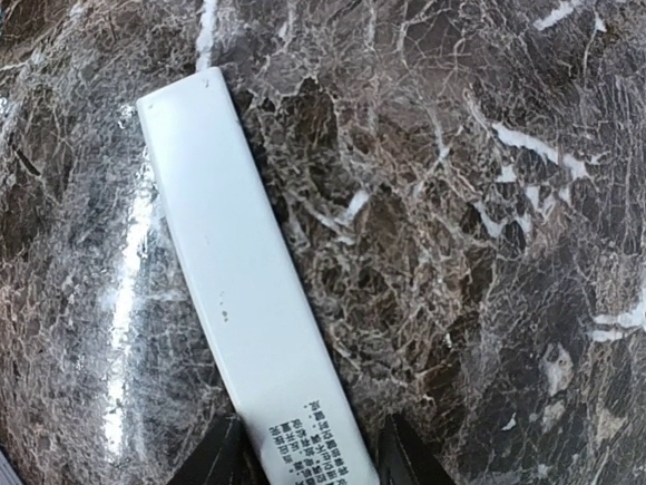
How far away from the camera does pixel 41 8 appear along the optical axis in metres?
0.11

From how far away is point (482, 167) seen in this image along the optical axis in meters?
0.11

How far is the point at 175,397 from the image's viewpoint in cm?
9.7

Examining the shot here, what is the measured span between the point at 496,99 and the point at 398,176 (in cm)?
4.5

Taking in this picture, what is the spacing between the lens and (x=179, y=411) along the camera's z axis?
96mm

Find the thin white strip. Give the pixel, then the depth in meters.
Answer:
(238, 294), 0.096 meters

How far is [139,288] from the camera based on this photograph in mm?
100

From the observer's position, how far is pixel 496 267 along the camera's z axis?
4.09 inches

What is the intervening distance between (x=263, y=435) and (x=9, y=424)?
9.6cm

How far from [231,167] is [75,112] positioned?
0.212ft

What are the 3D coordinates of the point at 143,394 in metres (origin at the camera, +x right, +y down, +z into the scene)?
(-0.052, 0.044, 0.096)

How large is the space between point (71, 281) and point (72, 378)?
3.1 cm

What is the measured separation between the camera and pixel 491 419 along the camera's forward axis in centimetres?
9.8

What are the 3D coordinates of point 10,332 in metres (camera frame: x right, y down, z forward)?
(-0.105, 0.031, 0.096)

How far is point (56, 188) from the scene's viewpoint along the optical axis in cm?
10.3
